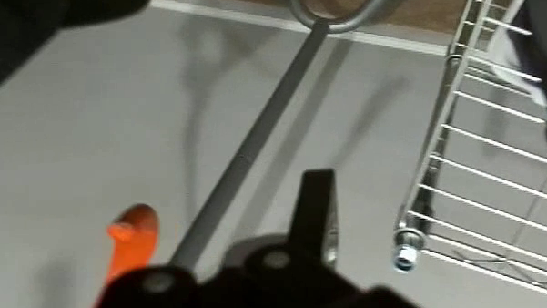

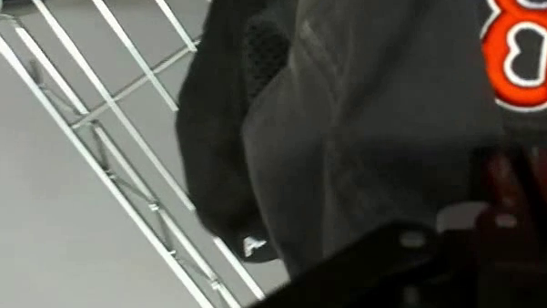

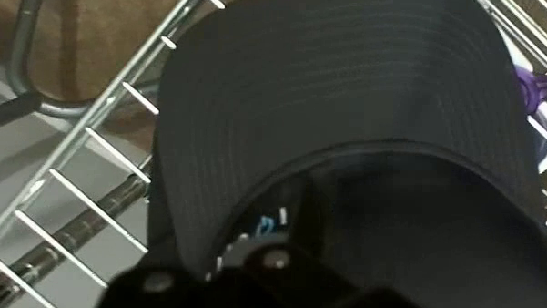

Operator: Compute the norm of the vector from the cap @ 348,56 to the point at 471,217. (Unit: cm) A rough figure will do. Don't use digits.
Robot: eight centimetres
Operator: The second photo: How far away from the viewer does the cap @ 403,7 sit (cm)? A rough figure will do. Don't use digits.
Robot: seventeen centimetres
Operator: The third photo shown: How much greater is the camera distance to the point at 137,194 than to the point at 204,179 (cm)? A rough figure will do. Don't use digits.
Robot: thirty-five centimetres
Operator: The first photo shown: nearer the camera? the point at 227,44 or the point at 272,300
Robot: the point at 272,300
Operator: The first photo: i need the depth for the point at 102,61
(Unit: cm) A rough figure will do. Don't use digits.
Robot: one hundred forty centimetres
